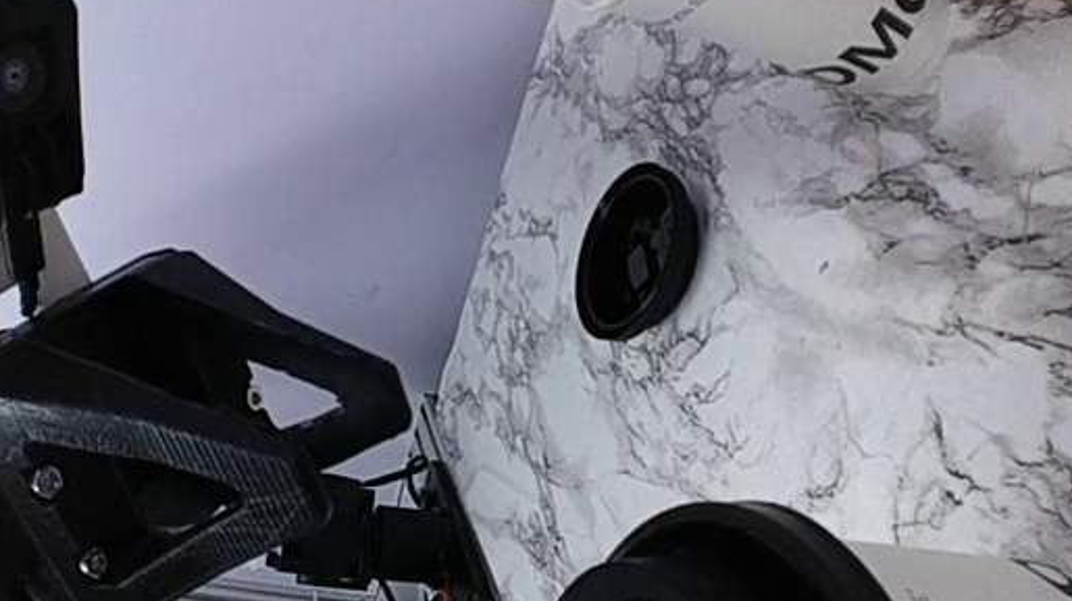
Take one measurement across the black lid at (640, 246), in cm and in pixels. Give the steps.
True span ~ 8.7 cm
Opposite edges: (622, 340), (657, 165)
Span in pixels = sqrt((657 - 622)**2 + (340 - 165)**2) = 178 px
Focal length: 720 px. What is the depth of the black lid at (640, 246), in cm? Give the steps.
Distance from the camera = focal length * true span / span in pixels = 720 * 8.7 / 178 = 35.2 cm
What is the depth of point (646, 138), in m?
0.40
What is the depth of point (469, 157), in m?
0.69
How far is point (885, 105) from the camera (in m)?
0.23
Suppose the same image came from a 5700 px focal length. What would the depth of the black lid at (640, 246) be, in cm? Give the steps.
Distance from the camera = focal length * true span / span in pixels = 5700 * 8.7 / 178 = 278.6 cm
